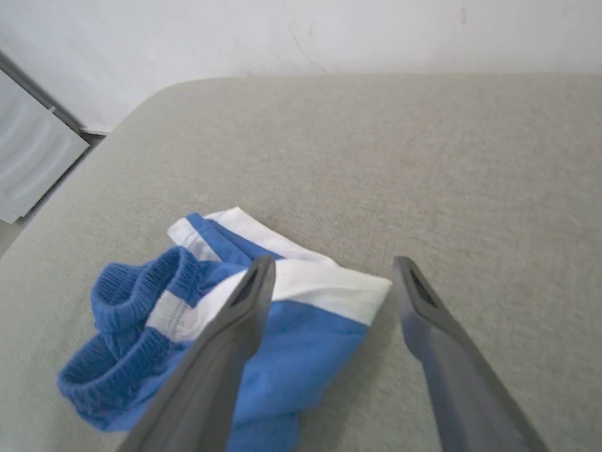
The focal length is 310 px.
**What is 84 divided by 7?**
12

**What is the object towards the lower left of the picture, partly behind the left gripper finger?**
It is a crumpled piece of blue and white fabric, apparently a garment.

**Under 22 centimeters from the camera, the garment seen at (306,339)?**
Yes

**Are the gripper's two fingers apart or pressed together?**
Apart

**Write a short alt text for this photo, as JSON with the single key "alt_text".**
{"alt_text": "Two gripper fingers above a crumpled blue and white cloth on a plain greyish surface beside a white wall."}

